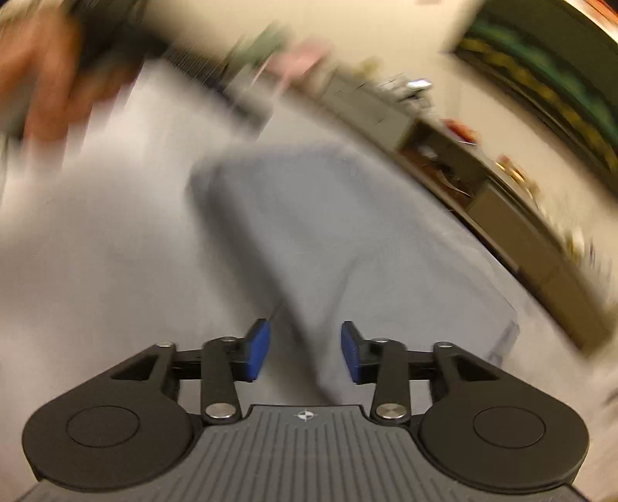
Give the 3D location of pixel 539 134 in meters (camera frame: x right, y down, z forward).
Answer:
(1.293, -0.693, 1.094)

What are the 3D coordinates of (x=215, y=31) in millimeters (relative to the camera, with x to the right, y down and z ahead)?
(-919, -2372, 2219)

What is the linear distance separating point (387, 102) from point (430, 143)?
37.5 cm

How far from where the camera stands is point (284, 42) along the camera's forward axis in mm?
1872

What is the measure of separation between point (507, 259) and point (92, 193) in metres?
1.581

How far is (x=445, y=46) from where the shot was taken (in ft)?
4.007

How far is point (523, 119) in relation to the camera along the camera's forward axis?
1.124 m

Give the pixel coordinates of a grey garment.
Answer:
(320,231)

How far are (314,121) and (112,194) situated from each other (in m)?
0.447

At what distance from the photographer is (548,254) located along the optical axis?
1046 millimetres

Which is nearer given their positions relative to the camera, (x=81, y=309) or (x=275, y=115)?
(x=81, y=309)

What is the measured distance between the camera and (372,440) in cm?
5.0

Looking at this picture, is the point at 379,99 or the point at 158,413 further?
the point at 379,99

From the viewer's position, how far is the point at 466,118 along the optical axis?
4.467 feet

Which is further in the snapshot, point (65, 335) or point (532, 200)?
point (532, 200)

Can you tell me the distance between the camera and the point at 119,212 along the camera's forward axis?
21.6 centimetres

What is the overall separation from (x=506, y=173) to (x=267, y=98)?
1.439 meters

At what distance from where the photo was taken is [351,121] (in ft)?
4.968
